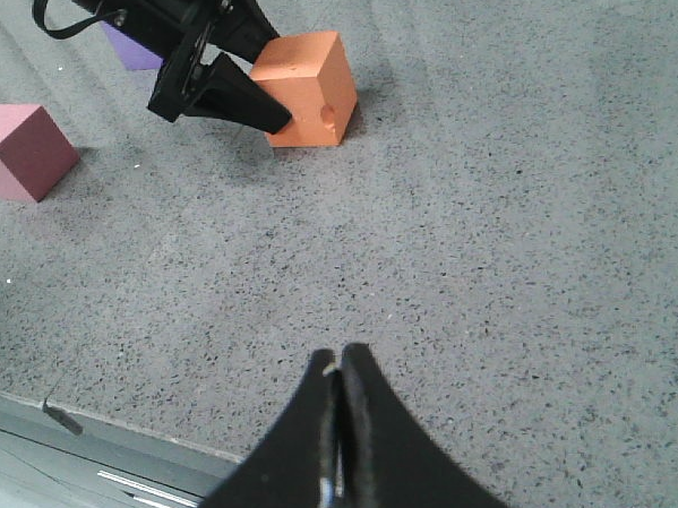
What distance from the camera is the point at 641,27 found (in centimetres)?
42.3

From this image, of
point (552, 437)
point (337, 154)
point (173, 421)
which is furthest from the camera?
point (337, 154)

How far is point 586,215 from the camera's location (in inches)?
12.51

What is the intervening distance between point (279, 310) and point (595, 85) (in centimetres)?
27.1

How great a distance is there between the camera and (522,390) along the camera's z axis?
0.854ft

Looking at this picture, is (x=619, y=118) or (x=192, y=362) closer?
(x=192, y=362)

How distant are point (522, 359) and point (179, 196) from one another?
0.931 feet

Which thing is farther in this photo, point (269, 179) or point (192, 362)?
point (269, 179)

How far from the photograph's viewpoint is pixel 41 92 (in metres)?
0.63

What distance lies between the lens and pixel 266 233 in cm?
37.8

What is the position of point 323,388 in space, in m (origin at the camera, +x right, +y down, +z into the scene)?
(-0.003, 0.022, 0.094)

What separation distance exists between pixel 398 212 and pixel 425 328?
0.09 m

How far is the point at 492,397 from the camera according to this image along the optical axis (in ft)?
0.86

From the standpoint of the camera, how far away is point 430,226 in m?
0.34

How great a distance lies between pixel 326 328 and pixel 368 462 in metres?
0.24

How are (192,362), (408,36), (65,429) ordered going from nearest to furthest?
1. (192,362)
2. (65,429)
3. (408,36)

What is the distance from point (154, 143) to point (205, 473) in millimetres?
300

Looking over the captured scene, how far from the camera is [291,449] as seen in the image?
7.7 cm

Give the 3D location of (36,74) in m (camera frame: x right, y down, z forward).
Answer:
(-0.365, -0.217, 0.672)

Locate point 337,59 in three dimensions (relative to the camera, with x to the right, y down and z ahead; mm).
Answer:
(-1, -145, 411)

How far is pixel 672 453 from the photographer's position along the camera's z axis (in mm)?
228

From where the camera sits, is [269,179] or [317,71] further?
[269,179]

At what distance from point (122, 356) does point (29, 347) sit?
0.242 ft
